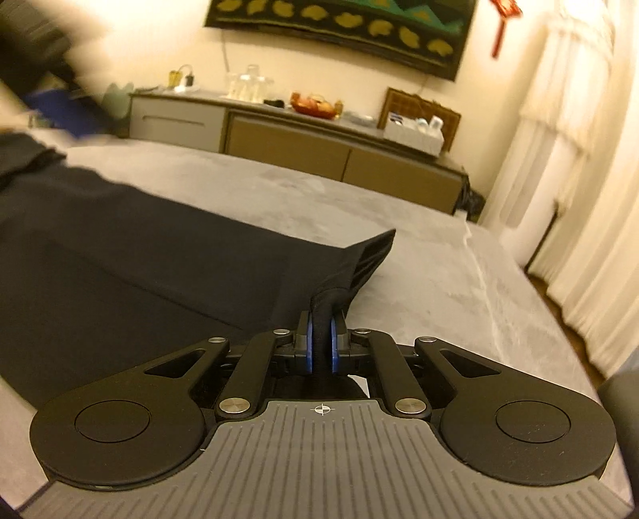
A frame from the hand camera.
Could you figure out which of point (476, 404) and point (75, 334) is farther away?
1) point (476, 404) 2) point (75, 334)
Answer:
2)
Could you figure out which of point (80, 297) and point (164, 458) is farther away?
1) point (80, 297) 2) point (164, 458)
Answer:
1)
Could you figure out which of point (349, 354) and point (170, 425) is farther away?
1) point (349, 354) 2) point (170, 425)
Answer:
1)
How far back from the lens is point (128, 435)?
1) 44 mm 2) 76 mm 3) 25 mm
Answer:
1)
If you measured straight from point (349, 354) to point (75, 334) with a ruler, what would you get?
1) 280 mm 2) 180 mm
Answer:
2)
